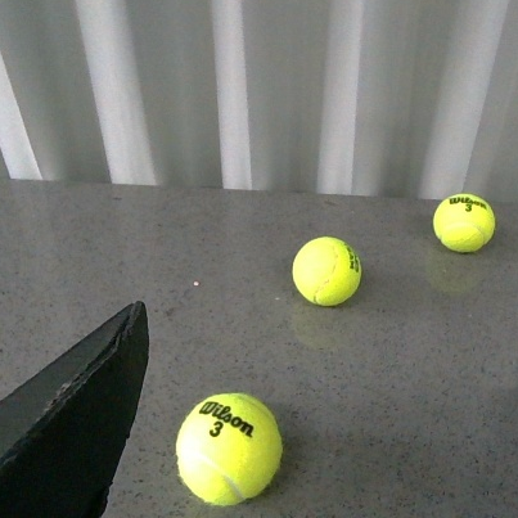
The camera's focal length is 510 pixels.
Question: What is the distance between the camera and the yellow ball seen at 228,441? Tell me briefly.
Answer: It's about 12.4 inches away.

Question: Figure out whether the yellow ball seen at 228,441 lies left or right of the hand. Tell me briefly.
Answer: Easy: left.

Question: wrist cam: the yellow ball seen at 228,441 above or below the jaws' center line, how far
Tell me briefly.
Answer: Estimate: 8.2 inches down.

